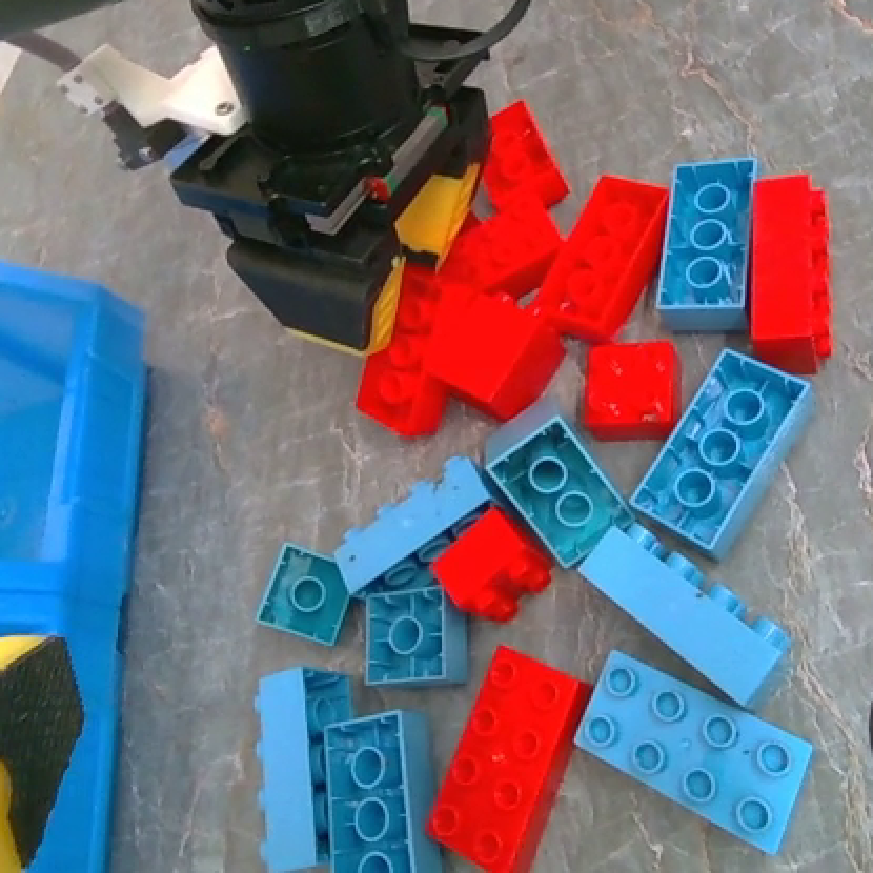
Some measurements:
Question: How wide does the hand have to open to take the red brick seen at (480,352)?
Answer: 5.1 cm

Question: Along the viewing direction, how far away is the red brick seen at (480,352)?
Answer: 32.1 cm

